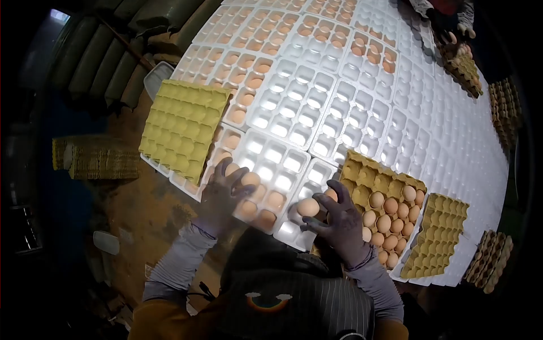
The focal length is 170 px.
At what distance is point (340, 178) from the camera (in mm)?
381

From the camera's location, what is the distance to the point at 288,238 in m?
0.46

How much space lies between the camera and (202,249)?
0.30m

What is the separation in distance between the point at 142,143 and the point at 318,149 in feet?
1.95

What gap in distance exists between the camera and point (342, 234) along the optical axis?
0.27 metres

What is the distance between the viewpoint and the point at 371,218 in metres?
0.37

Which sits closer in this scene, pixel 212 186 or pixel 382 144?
pixel 212 186

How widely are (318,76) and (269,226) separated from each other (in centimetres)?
46.7

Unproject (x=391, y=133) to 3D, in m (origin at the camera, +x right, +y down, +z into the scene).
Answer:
(0.407, -0.109, 0.438)

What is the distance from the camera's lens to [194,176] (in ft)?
1.50

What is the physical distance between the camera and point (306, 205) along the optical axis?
1.095ft

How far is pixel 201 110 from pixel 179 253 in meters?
0.39

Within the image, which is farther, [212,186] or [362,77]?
[362,77]

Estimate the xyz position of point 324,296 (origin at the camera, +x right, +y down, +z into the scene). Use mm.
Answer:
(93, 197, 199)

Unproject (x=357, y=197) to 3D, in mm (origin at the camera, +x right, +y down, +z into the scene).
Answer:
(242, 79, 398)

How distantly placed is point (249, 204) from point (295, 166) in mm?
169

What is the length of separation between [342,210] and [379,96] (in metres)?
0.37

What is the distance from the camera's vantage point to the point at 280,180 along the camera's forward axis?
1.635 ft

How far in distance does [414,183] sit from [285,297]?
1.474 feet

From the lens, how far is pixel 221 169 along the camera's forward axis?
14.12 inches
